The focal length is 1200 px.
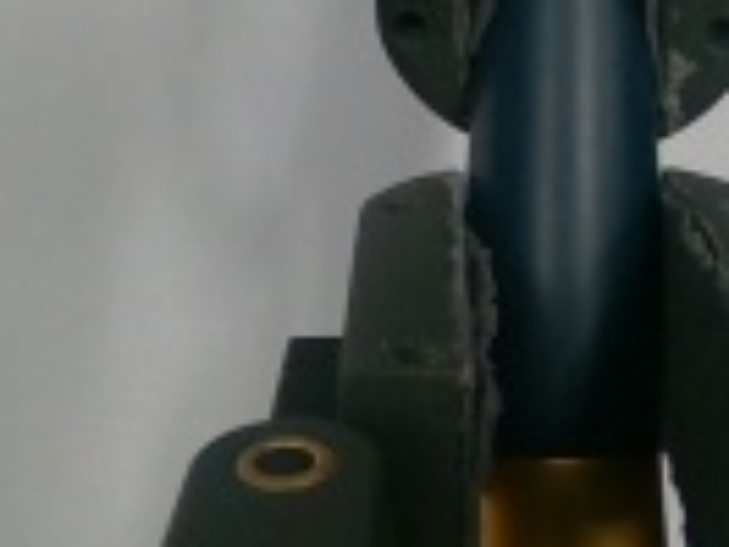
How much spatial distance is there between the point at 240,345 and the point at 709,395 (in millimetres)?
102

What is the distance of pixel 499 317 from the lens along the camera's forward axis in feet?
0.278

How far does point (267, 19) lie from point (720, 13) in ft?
0.331

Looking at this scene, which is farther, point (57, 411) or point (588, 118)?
point (57, 411)

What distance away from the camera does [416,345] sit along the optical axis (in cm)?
7.1

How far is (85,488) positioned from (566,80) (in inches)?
4.14

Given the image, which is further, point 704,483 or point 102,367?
point 102,367

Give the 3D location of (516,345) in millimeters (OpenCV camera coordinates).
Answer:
(11, 5, 83)

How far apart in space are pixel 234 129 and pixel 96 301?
31 mm

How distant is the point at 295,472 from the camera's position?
6.7 centimetres

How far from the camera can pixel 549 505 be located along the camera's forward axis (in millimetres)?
79

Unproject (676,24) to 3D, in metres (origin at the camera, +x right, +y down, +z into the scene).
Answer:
(0.023, -0.018, 0.086)

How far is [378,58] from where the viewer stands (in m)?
0.174

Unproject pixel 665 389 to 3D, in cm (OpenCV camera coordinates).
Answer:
(2.1, 0.8, 8.4)

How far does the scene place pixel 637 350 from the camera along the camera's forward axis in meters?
0.083

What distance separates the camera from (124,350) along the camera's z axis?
17.0cm

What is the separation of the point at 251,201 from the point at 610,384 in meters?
0.098

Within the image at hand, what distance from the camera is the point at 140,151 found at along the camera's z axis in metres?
0.175

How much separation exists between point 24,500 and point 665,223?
0.363 feet

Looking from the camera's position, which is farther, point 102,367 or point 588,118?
point 102,367

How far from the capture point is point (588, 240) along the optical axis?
3.29 inches
